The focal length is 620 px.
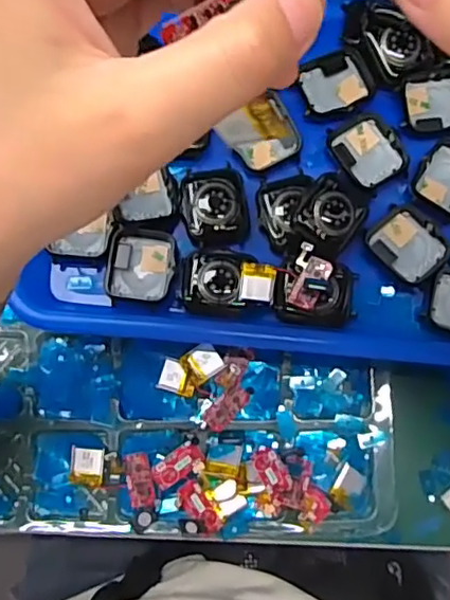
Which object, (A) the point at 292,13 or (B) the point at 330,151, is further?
(B) the point at 330,151

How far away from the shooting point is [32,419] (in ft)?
1.129

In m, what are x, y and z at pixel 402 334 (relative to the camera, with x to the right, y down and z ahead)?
(0.100, 0.020, 0.348)

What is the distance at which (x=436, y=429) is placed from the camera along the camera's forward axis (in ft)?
1.156

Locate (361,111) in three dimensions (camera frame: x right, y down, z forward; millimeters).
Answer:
(79, -109, 365)

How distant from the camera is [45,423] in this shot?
0.344 meters

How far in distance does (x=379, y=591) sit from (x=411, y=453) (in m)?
0.169

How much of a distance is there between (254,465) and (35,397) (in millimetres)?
130

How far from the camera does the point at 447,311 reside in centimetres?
34.7

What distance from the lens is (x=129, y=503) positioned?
335mm

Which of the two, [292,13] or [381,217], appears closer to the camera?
[292,13]

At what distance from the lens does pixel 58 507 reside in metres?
0.339

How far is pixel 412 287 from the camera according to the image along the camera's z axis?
348mm

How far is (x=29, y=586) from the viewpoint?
51.0 centimetres

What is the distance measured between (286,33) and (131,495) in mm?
264

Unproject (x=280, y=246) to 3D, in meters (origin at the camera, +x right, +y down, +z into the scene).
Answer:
(0.031, -0.030, 0.352)

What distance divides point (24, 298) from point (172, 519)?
0.143 meters

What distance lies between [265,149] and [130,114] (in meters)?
0.239

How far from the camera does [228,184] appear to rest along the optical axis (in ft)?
1.153

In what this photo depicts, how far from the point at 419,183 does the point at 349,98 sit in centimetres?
6.6

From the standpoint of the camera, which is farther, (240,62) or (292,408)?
(292,408)
